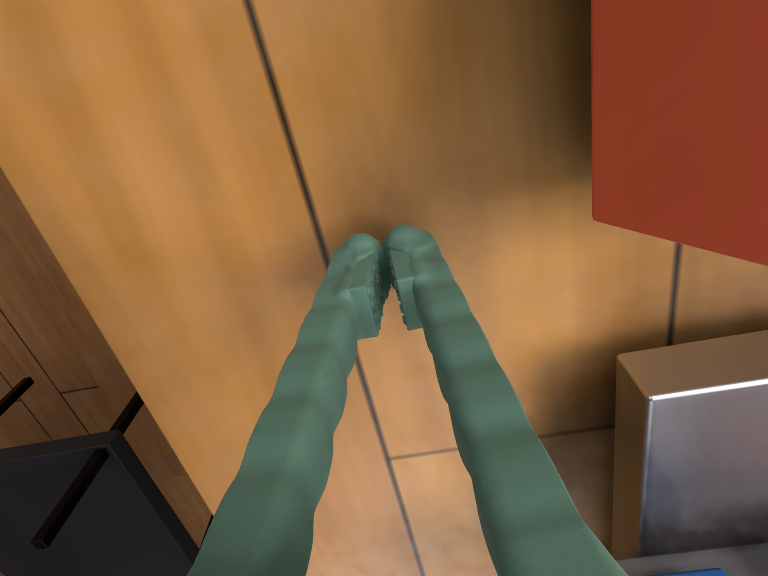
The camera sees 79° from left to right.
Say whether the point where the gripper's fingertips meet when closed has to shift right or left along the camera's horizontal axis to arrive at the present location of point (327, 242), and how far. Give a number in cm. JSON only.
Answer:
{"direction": "left", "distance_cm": 2.4}

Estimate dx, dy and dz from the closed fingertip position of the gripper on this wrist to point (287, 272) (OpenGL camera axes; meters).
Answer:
(-0.041, -0.003, -0.020)

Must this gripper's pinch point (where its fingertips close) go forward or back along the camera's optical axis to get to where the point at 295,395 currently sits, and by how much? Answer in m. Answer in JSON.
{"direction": "back", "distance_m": 0.074}

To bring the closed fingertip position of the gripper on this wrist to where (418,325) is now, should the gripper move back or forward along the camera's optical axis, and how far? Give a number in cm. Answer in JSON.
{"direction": "back", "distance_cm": 3.0}

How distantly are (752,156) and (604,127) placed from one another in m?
0.037

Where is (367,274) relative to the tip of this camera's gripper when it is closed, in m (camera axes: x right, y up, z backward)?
(-0.006, -0.005, 0.029)

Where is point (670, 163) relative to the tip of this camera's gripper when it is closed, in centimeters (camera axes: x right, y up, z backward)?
(7.0, 2.2, 5.8)

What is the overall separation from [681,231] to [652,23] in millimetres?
50

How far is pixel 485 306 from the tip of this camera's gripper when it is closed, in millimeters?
54

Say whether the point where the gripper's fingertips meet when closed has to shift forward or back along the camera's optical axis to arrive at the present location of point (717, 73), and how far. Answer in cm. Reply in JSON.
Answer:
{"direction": "back", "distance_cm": 7.5}

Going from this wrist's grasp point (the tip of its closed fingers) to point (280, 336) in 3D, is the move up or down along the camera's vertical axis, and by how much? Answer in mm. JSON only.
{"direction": "down", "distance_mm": 31}

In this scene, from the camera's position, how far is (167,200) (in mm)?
179

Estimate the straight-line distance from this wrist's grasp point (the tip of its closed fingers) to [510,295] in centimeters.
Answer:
6.0

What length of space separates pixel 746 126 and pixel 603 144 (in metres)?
0.036

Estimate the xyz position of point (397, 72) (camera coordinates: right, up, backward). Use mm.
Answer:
(5, 73, -157)

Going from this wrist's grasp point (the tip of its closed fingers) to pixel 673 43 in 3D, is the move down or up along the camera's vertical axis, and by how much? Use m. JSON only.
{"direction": "up", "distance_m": 0.045}

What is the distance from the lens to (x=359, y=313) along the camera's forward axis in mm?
141

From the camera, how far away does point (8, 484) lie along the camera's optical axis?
35.80 inches

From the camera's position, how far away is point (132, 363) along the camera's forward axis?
0.713ft

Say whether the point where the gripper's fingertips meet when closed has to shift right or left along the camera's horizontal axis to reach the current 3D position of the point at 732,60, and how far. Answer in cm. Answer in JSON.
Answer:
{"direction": "right", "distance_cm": 7.0}
